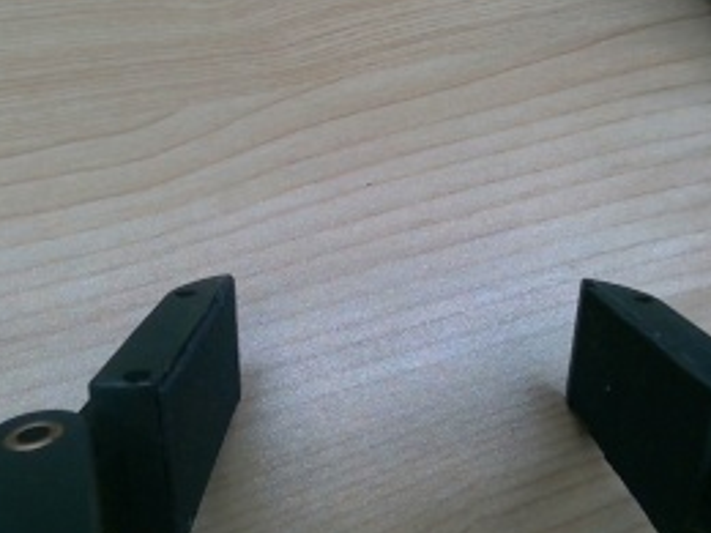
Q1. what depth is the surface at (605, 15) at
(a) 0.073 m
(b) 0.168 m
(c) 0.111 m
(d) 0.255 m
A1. (b) 0.168 m

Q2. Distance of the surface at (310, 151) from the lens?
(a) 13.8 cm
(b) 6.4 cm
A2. (a) 13.8 cm

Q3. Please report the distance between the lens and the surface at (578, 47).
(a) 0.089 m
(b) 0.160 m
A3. (b) 0.160 m

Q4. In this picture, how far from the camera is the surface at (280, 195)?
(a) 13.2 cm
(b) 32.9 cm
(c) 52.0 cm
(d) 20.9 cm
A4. (a) 13.2 cm

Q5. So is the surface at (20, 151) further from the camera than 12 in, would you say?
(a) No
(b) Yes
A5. (a) No

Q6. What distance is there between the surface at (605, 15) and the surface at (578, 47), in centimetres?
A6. 1.8 cm

